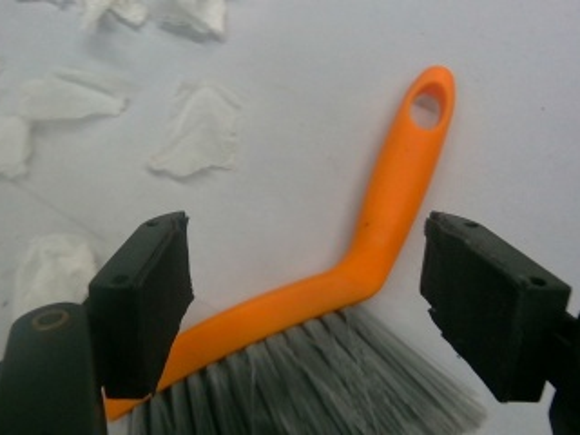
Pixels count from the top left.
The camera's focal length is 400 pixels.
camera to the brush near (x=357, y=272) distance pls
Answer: 0.157 m
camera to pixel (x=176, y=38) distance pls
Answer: 0.206 m
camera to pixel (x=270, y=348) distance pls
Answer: 0.150 m
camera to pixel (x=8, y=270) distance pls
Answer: 0.174 m
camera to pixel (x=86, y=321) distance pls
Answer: 0.065 m
